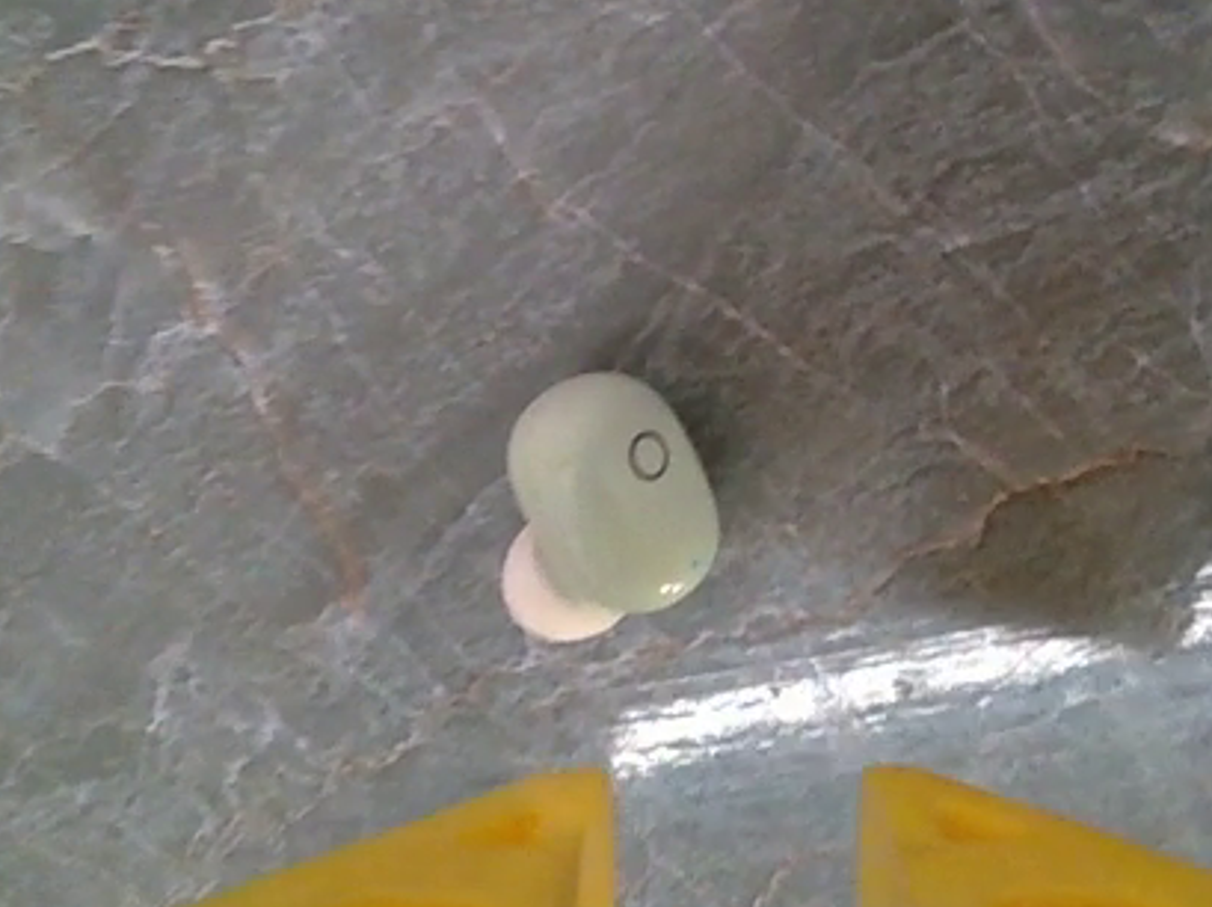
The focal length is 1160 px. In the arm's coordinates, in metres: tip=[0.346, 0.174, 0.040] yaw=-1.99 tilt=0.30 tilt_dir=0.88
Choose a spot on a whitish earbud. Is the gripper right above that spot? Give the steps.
Whitish earbud: pixel (611, 490)
Spot straight below the gripper: (800, 668)
Gap right in the picture ≈ -0.014 m
Gap up in the picture ≈ 0.023 m
Picture right, in the arm's axes = (cos(yaw), sin(yaw)) = (cos(-1.99), sin(-1.99)) = (-0.407, -0.913)
Picture up, in the arm's axes = (-sin(yaw), cos(yaw)) = (0.913, -0.407)
Move = gap right × picture right + gap up × picture up = -0.014 × (-0.407, -0.913) + 0.023 × (0.913, -0.407) = (0.027, 0.003) m
New position = tip + move = (0.346, 0.174) + (0.027, 0.003) = (0.373, 0.177) m
Length of the move = √(0.027² + 0.003²) = 0.027 m
Lined up (within 0.02 m)? 0.027 ≥ 0.02, so no
